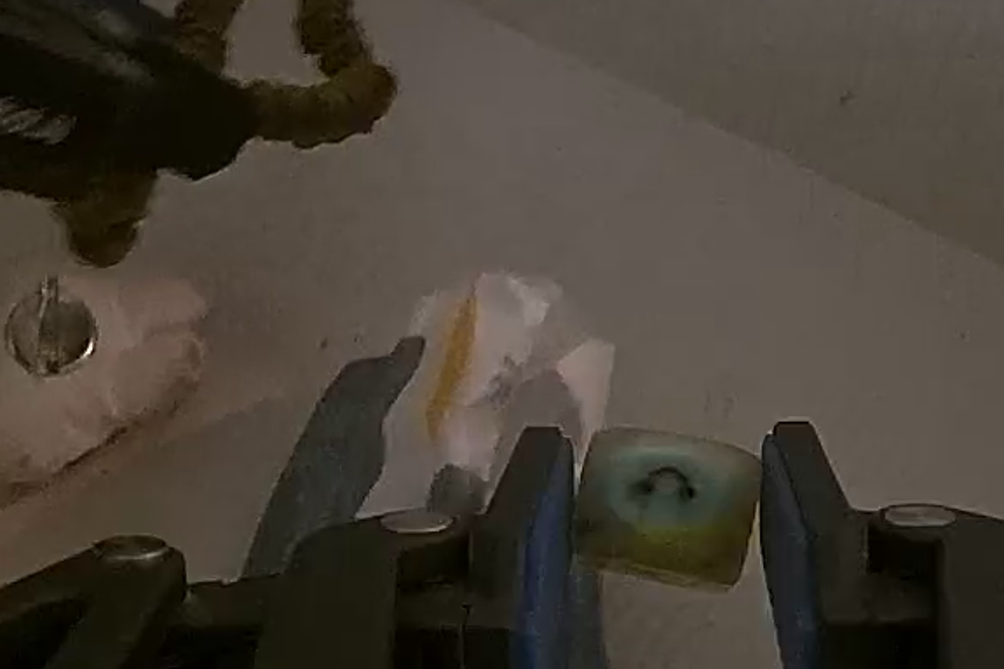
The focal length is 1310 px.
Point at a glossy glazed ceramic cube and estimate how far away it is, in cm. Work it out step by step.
Pixel: (670, 507)
Edge pixels: (656, 581), (678, 434)
Size in pixels = √((678 - 656)² + (581 - 434)²) = 149 px
Physical size ≈ 1.5 cm
Distance = focal length · physical size / size in pixels = 1310 · 1.5 / 149 = 13.2 cm
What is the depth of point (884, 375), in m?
0.27
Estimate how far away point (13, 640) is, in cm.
7.4
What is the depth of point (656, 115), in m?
0.31
